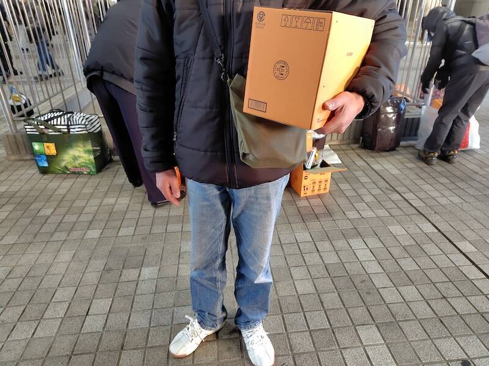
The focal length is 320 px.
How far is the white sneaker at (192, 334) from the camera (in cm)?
140.4
